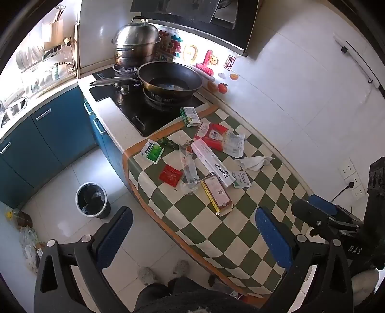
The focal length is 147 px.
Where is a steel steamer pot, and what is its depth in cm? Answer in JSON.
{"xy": [136, 43], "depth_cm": 54.4}
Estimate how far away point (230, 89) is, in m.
0.681
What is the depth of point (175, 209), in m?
0.439
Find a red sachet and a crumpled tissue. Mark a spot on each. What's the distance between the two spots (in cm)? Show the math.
Red sachet: at (171, 175), depth ~ 48.8 cm
Crumpled tissue: at (255, 162), depth ~ 62.0 cm
Difference in the image plane ~ 35.7 cm
Depth difference = 62.0 - 48.8 = 13.2 cm
Distance = sqrt(difference in the image plane**2 + depth difference**2) = sqrt(35.7**2 + 13.2**2) = 38.1 cm
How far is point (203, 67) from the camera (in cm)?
69.9
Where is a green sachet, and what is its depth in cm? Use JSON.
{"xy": [153, 152], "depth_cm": 51.5}
